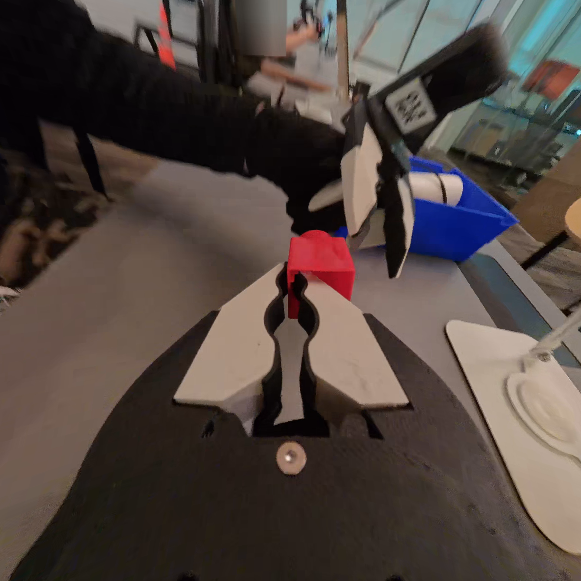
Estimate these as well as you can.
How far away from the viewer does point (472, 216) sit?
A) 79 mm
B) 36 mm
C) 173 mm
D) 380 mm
D)
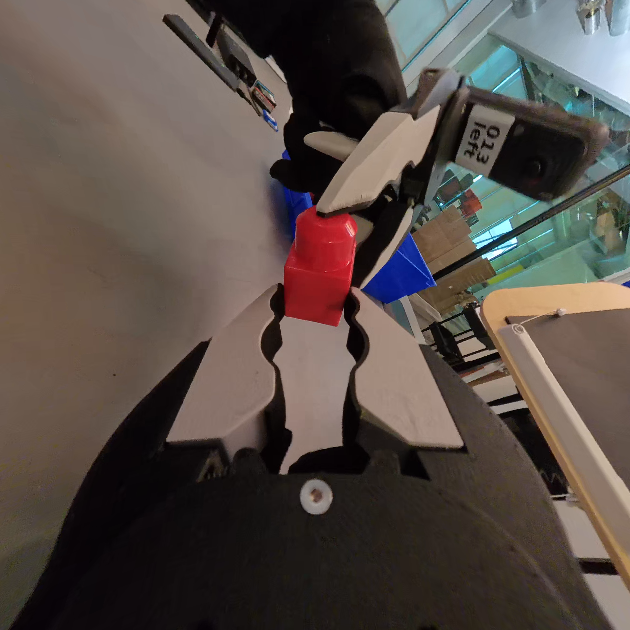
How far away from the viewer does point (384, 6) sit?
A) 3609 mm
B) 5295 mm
A)
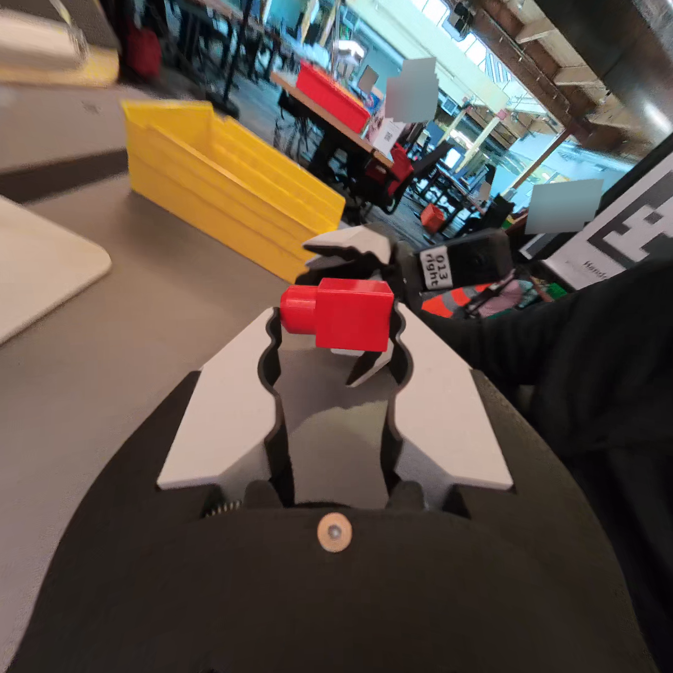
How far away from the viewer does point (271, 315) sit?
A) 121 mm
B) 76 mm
A)
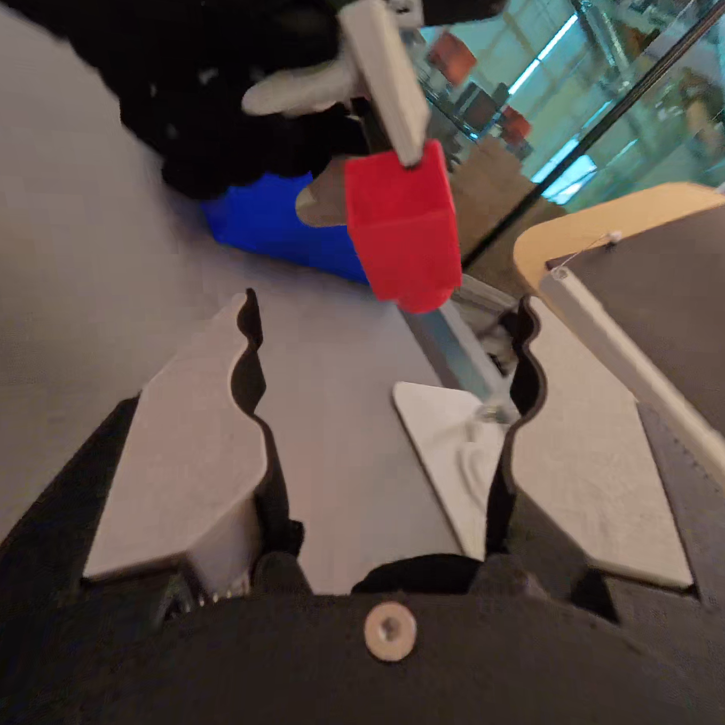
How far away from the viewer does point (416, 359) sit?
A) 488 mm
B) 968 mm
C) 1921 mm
A)
